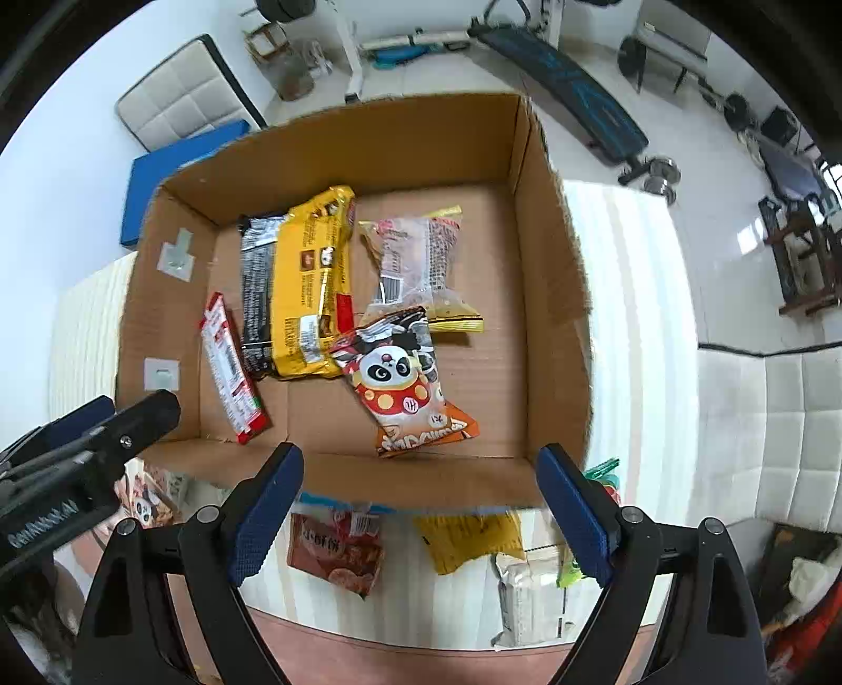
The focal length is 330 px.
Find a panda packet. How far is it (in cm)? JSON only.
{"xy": [387, 360], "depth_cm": 21.8}
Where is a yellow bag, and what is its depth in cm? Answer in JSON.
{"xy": [311, 276], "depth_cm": 24.3}
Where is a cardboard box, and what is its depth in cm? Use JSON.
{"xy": [410, 155], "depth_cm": 23.2}
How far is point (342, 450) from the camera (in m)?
0.260
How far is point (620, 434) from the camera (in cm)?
23.2
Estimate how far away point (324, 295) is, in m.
0.242
